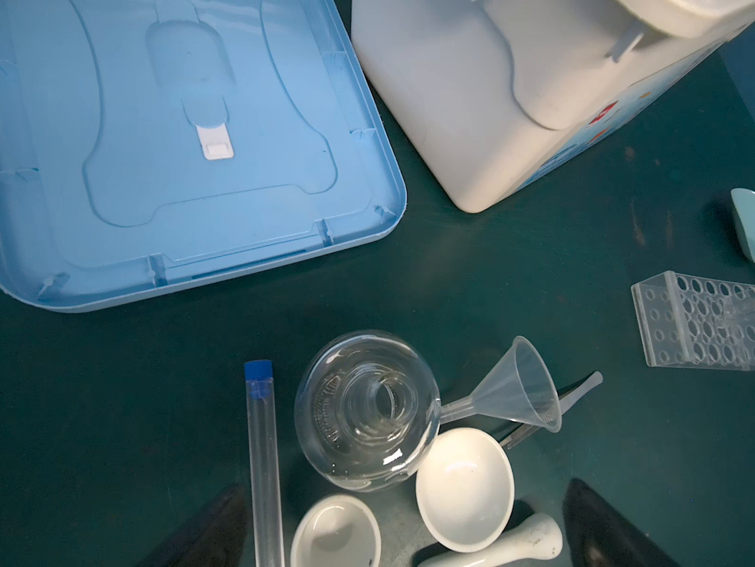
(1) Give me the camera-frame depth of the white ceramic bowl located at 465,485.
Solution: 7.9 inches
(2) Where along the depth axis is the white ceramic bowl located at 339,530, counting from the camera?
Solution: 7.1 inches
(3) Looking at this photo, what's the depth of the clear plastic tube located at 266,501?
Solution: 7.1 inches
